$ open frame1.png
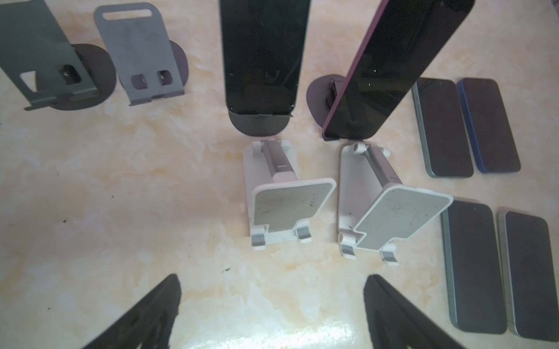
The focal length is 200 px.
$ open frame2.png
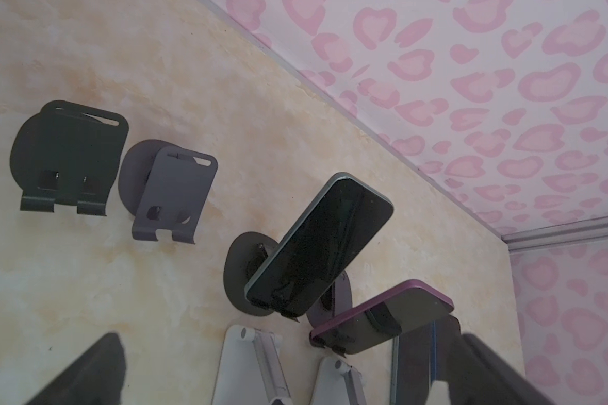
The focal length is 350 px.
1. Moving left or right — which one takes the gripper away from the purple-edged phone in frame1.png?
left
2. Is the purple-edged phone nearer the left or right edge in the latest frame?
right
